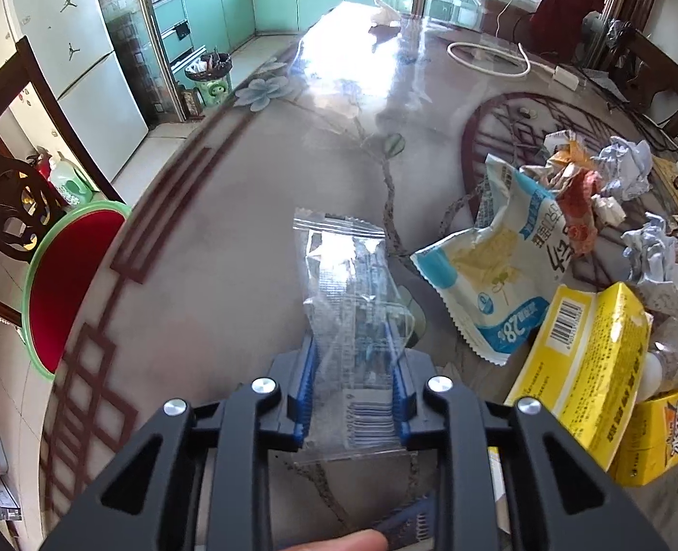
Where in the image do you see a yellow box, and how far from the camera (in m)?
(588, 366), 0.103 m

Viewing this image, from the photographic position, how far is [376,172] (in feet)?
0.65

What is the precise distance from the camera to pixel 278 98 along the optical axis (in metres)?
0.24

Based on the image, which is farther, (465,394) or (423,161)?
(423,161)

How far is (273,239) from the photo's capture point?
0.17 metres

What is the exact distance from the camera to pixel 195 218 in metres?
0.18

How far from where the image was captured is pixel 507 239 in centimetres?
14.2

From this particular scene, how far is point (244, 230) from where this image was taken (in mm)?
178

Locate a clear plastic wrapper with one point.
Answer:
(341, 260)

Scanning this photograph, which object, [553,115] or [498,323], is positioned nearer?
[498,323]

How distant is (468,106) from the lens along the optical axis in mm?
240

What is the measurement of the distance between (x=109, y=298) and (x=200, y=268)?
7.5 cm

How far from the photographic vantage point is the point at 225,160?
205 millimetres

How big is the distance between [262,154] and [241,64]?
7.180 feet

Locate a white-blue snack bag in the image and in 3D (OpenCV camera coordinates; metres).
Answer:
[491, 260], at (0.082, -0.007, 0.145)

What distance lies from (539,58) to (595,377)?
1.824 ft

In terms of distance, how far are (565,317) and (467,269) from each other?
0.07 metres

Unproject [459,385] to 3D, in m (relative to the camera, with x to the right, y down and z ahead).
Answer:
(0.035, 0.033, 0.078)

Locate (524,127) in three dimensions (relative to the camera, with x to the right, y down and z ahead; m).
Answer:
(0.187, -0.147, 0.231)

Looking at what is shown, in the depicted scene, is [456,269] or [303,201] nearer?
[456,269]
